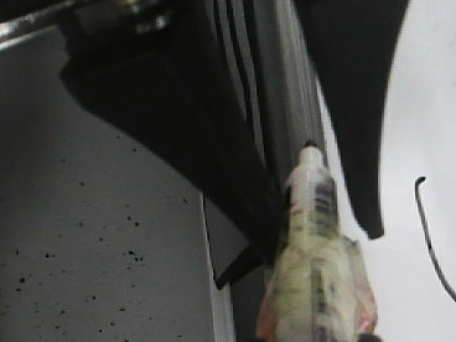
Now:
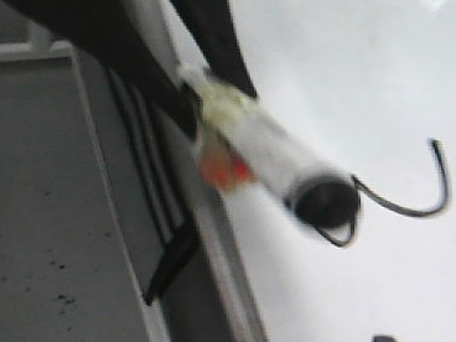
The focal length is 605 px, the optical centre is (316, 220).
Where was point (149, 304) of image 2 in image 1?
[219, 287]
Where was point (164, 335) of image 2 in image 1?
[226, 321]
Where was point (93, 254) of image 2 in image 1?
[168, 217]
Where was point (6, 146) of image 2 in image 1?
hidden
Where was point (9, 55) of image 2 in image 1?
hidden
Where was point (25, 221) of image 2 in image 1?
[111, 172]
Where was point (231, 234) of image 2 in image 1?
hidden
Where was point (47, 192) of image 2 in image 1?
[137, 148]
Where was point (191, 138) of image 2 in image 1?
moved
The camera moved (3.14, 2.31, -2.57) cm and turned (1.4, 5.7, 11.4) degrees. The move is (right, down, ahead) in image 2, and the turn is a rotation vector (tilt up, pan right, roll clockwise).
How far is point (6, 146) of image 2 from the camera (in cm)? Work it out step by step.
Match in image 1: hidden, so can't triangulate
Depth by eye ≈ 110.1 cm
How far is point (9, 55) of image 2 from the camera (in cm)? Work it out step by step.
Match in image 1: hidden, so can't triangulate
Depth by eye ≈ 114.4 cm
